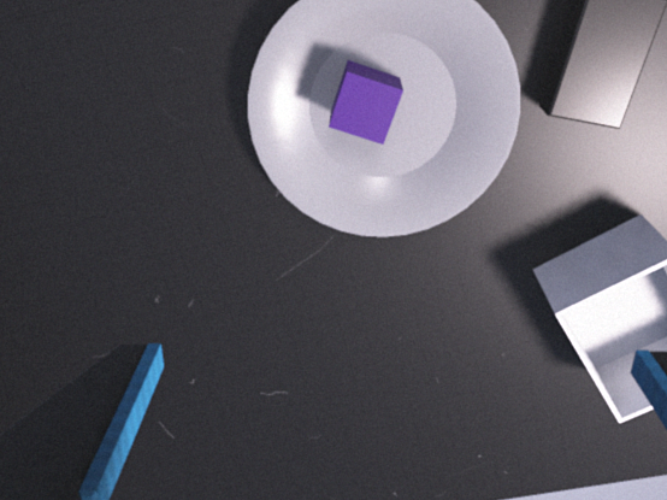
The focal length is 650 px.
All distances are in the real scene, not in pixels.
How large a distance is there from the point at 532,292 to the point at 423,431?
0.439ft

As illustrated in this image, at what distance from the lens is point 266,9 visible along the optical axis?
13.25 inches

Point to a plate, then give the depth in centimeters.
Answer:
(430, 123), 35.8 centimeters

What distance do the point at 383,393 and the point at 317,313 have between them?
0.08 metres

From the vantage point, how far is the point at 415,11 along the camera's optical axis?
32.4 centimetres

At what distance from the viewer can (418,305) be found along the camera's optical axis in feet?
1.37

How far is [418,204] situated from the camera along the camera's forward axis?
37.2cm

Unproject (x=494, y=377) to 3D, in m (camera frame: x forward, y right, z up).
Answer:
(0.443, 0.110, -0.087)

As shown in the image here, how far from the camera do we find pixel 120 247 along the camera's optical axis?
405 millimetres

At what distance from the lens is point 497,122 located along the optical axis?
346mm

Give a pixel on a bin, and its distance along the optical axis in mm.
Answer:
[630,310], 411 mm

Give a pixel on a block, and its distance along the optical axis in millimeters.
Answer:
(365, 103), 324 millimeters

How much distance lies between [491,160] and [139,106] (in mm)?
200

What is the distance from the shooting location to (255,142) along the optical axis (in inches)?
13.89

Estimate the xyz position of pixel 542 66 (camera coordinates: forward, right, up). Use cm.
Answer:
(34.6, 11.3, 9.9)

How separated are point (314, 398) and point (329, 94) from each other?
21.6cm

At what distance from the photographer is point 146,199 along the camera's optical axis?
15.33 inches
